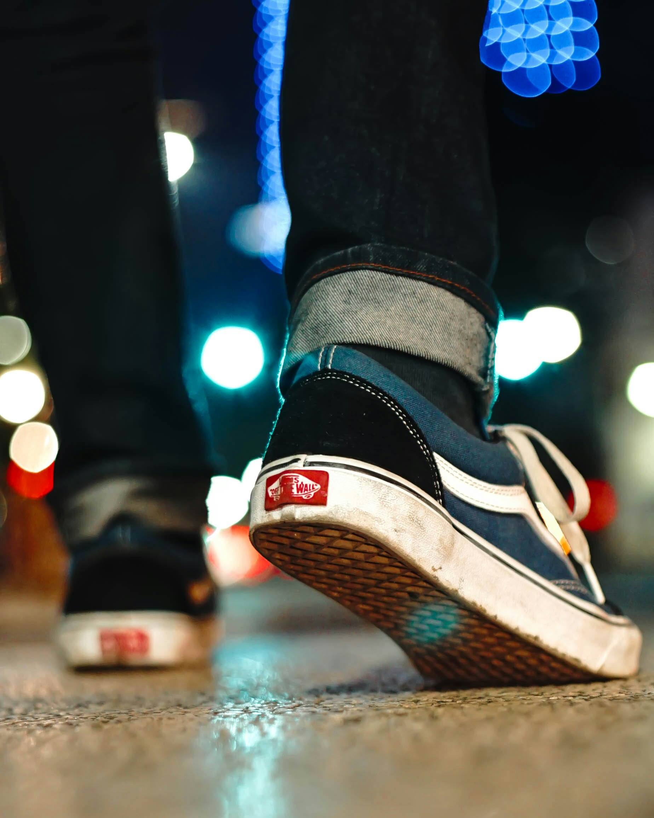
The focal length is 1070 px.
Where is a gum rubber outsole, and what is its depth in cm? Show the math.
Location: (409, 608)
Opposite edges: (257, 528), (588, 680)
Span in the image = sqrt((588 - 257)^2 + (680 - 528)^2) = 364 px
Real span ≈ 18.1 cm
Depth = focal length * real span / span in the image = 1070 * 18.1 / 364 = 53.2 cm
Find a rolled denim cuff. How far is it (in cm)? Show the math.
Location: (398, 312)
Opposite edges: (297, 295), (496, 328)
Span in the image = sqrt((496 - 297)^2 + (328 - 295)^2) = 202 px
Real span ≈ 10.4 cm
Depth = focal length * real span / span in the image = 1070 * 10.4 / 202 = 55.1 cm
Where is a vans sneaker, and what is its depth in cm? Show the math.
Location: (436, 532)
Opposite edges: (280, 415), (633, 673)
Span in the image = sqrt((633 - 280)^2 + (673 - 415)^2) = 437 px
Real span ≈ 21.8 cm
Depth = focal length * real span / span in the image = 1070 * 21.8 / 437 = 53.4 cm
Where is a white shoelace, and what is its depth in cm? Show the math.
Location: (554, 494)
Opposite edges: (516, 424), (604, 600)
Span in the image = sqrt((604 - 516)^2 + (600 - 424)^2) = 197 px
Real span ≈ 11.3 cm
Depth = focal length * real span / span in the image = 1070 * 11.3 / 197 = 61.4 cm
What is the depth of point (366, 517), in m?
0.498
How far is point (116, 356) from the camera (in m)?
0.812
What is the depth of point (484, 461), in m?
0.564
